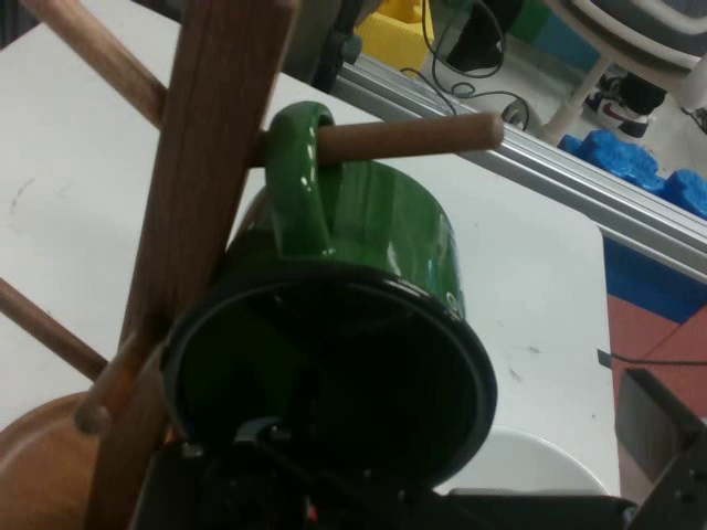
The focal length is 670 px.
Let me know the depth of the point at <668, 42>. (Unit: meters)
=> roughly 1.162 meters
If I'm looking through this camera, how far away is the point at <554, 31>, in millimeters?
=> roughly 2315 millimeters
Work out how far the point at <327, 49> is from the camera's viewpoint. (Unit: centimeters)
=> roughly 72.2 centimeters
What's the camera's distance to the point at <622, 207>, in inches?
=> roughly 34.2 inches
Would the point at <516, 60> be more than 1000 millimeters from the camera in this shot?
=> yes
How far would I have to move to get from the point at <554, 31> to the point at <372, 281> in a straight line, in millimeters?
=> roughly 2405 millimeters
